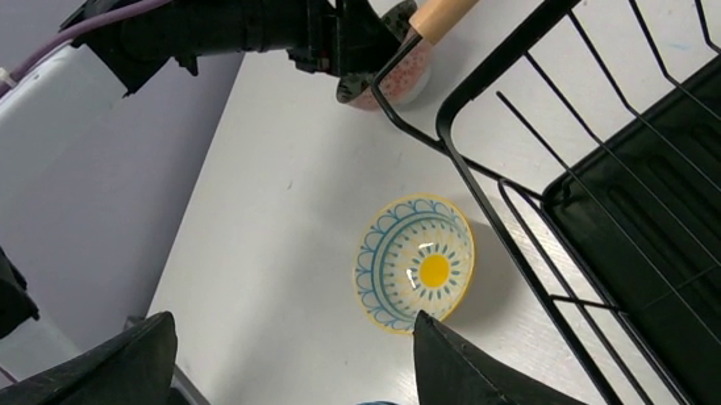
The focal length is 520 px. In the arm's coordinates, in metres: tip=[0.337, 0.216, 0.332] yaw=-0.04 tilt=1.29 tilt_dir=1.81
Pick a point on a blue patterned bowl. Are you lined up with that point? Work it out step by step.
Blue patterned bowl: pixel (415, 262)
Spot straight below the gripper: (618, 384)
Error right in the picture ≈ -0.151 m
Error up in the picture ≈ 0.119 m
Picture right, in the arm's axes = (cos(yaw), sin(yaw)) = (cos(-0.04), sin(-0.04)) = (0.999, -0.040)
Picture up, in the arm's axes = (-sin(yaw), cos(yaw)) = (0.040, 0.999)
Move = error right × picture right + error up × picture up = -0.151 × (0.999, -0.040) + 0.119 × (0.040, 0.999) = (-0.146, 0.125) m
Target = tip + move = (0.337, 0.216) + (-0.146, 0.125) = (0.191, 0.341) m
Distance to move = √((-0.146)² + 0.125²) = 0.192 m
Lined up (within 0.02 m)? 0.192 ≥ 0.02, so no
